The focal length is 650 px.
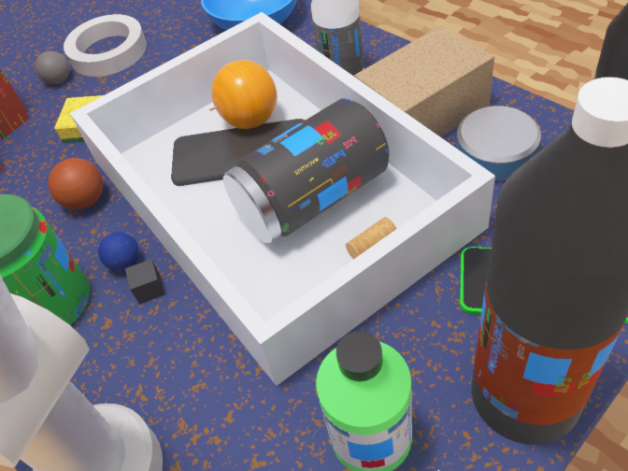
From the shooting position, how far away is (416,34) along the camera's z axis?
1907 millimetres

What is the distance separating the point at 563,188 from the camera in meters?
0.321

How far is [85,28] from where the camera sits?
0.921 meters

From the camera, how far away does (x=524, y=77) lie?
5.684ft

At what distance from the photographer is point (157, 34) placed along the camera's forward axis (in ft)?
3.062

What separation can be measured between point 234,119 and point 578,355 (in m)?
0.466

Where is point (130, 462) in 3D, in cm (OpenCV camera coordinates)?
(-14.3, 17.6, 50.8)

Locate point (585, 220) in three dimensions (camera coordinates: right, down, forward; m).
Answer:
(0.133, -0.008, 0.320)

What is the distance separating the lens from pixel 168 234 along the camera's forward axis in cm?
59.9

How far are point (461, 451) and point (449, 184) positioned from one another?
9.88 inches

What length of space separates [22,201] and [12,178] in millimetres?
233

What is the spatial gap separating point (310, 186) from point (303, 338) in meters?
0.150

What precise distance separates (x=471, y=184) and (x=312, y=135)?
0.517ft

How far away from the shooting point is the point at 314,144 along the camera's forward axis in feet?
2.046

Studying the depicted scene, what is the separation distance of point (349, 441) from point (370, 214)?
0.271m

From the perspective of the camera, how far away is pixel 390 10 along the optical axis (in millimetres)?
1996

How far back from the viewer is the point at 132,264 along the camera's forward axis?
0.659m

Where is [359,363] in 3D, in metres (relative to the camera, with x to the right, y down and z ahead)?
(0.029, 0.081, 0.417)
